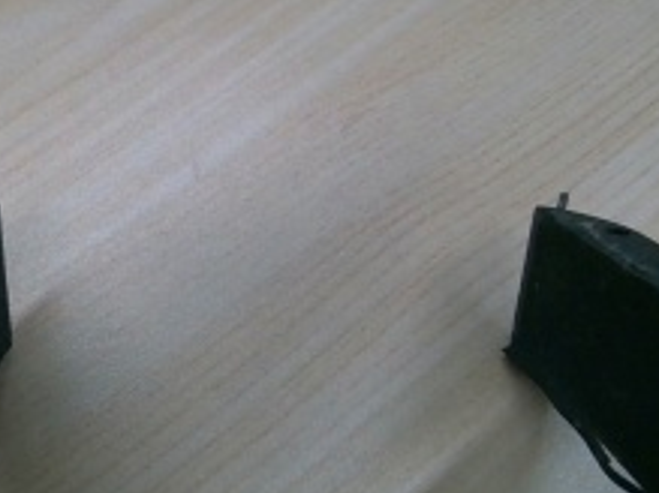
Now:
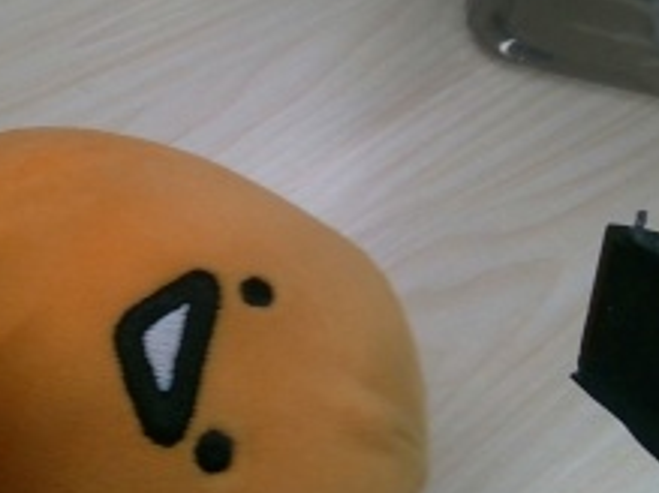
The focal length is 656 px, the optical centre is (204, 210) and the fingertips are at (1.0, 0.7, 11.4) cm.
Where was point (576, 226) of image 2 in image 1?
out of view
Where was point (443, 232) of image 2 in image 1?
out of view
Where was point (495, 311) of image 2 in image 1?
[21, 32]
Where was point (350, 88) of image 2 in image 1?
out of view
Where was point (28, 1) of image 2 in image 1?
out of view
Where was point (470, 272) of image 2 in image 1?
out of view
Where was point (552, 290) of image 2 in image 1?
out of view
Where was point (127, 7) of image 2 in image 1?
out of view
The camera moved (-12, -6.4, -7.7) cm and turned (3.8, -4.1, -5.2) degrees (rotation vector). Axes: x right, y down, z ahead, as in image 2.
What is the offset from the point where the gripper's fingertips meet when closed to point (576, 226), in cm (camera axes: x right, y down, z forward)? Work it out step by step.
Match in image 1: out of view, so can't triangulate
Depth ≈ 23.1 cm
Right of the camera = (x - centre x) × depth / focal length = (576 - 204) × 23.1 / 656 = 13.1 cm
Down from the camera = (y - centre y) × depth / focal length = (226 - 210) × 23.1 / 656 = 0.6 cm
From the fingertips = (right, down, depth) - fingertips = (13.1, 0.6, 23.1) - (1.0, 0.7, 11.4) = (12.1, -0.1, 11.7) cm
Between the fingers? no
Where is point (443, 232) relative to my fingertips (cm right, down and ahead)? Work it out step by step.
Match in image 1: out of view, so can't triangulate
Depth ≈ 23.2 cm
Right of the camera = (x - centre x) × depth / focal length = (443 - 204) × 23.2 / 656 = 8.5 cm
Down from the camera = (y - centre y) × depth / focal length = (232 - 210) × 23.2 / 656 = 0.8 cm
From the fingertips = (right, down, depth) - fingertips = (8.5, 0.8, 23.2) - (1.0, 0.7, 11.4) = (7.5, 0.1, 11.8) cm
Between the fingers? no
